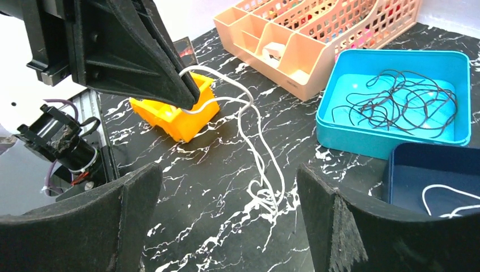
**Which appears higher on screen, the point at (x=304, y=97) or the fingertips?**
The point at (x=304, y=97)

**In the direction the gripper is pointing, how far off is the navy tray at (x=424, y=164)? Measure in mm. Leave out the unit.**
96

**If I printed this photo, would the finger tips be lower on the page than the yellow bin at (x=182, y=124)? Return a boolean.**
True

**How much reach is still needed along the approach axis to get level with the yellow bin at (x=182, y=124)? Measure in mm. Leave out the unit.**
230

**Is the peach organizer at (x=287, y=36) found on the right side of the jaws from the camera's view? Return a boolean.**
True

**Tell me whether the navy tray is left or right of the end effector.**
right

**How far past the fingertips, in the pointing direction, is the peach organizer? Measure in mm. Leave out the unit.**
392

